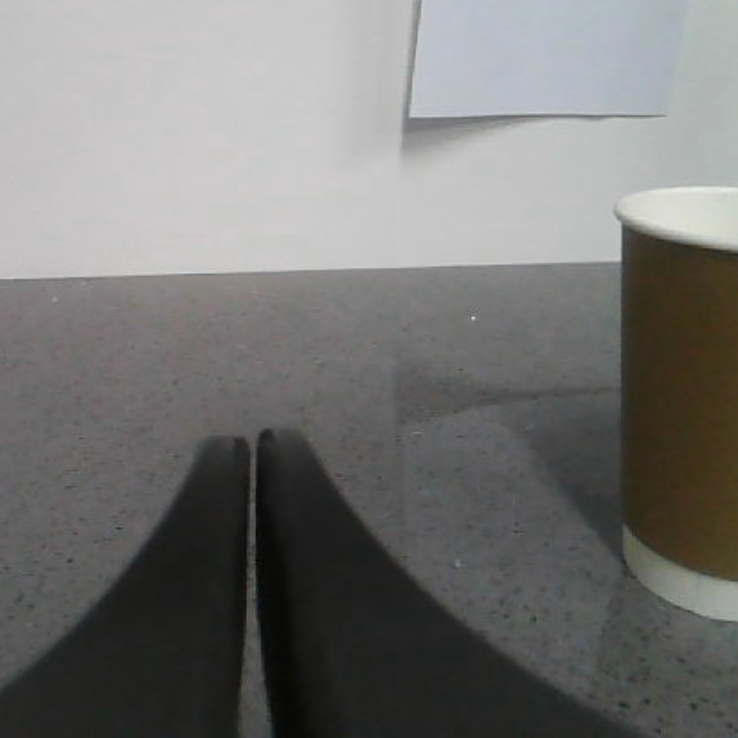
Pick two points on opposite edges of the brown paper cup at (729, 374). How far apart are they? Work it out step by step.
Actual span ≈ 14.6 cm
Edge pixels: (729, 189), (729, 620)
Span in the image = 620 − 189 = 431 px
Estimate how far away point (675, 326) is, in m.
0.275
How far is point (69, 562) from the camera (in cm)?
32.0
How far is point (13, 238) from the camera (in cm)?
63.6
